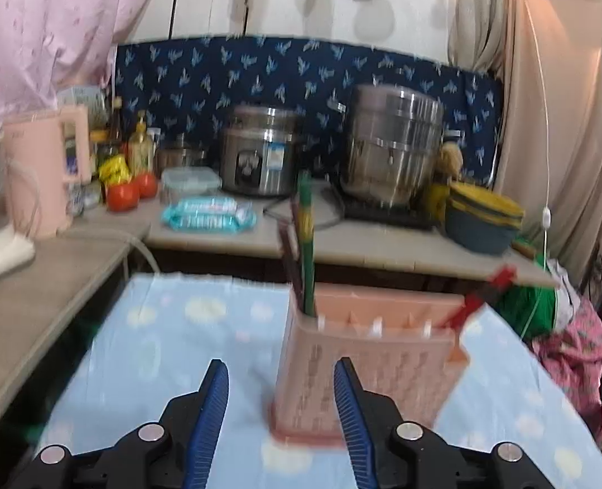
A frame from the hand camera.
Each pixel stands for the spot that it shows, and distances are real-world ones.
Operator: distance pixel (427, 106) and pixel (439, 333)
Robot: 73.9 centimetres
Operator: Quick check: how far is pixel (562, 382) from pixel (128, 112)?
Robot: 174.1 centimetres
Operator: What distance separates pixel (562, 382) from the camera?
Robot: 76.3 centimetres
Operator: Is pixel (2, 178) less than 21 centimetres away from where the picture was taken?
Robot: no
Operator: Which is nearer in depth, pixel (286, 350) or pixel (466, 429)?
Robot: pixel (286, 350)
